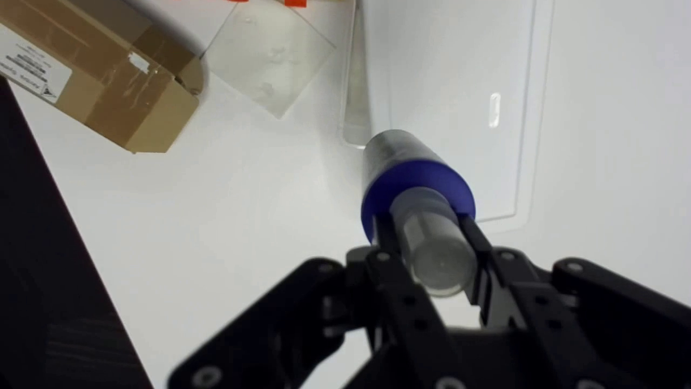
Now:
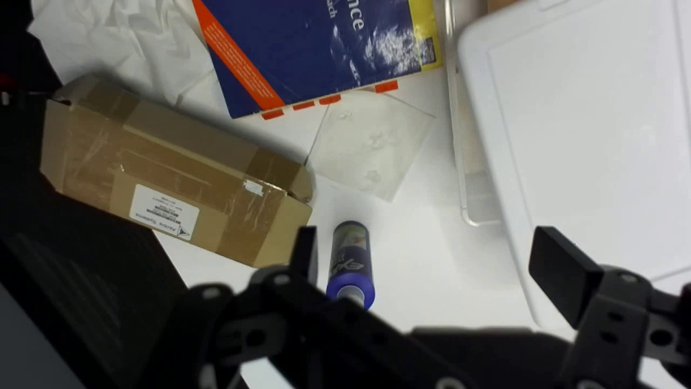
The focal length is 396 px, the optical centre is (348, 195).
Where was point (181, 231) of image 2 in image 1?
[46, 91]
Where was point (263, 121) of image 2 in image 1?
[162, 0]
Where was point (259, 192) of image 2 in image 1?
[144, 69]
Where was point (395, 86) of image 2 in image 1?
[303, 4]
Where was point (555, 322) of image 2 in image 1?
hidden
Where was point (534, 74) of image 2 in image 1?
[418, 18]
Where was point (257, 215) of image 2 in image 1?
[138, 93]
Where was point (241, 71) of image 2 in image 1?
out of view
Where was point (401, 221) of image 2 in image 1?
[286, 140]
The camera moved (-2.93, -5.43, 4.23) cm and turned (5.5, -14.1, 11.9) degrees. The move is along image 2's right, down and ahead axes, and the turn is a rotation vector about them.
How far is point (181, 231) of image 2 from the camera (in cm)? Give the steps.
Match in image 1: (46, 91)
Lens distortion: small
Without the rotation = (46, 91) rotated by (-5.5, 14.1, -11.9) degrees = (172, 187)
Shift in y = 187 - 231 = -44 px
Pixels from centre = 187 - 195 = -8 px
Depth = (focal length * move down - pixels from centre * move ahead) / shift = (396 * (-5.43) - (-8) * 4.23) / (-44) = (-2150.28 - (-33.84)) / (-44) = -2116.44 / (-44) = 48.1 cm
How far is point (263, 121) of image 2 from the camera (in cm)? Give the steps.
Match in image 1: (162, 0)
Lens distortion: small
Without the rotation = (162, 0) rotated by (-5.5, 14.1, -11.9) degrees = (247, 87)
Shift in y = 87 - 121 = -34 px
Pixels from centre = 87 - 195 = -108 px
Depth = (focal length * move down - pixels from centre * move ahead) / shift = (396 * (-5.43) - (-108) * 4.23) / (-34) = (-2150.28 - (-456.84)) / (-34) = -1693.44 / (-34) = 49.8 cm
